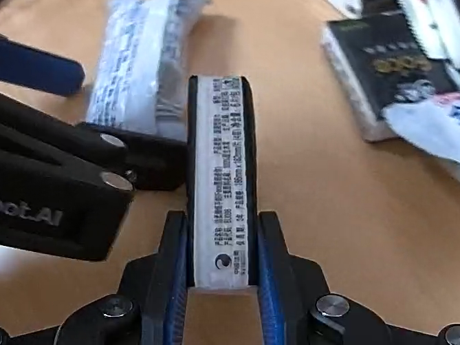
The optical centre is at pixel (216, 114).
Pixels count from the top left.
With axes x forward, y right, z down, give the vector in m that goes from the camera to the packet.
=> (0.183, -0.032, -0.024)
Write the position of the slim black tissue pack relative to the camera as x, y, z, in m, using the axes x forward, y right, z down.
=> (0.114, 0.002, 0.018)
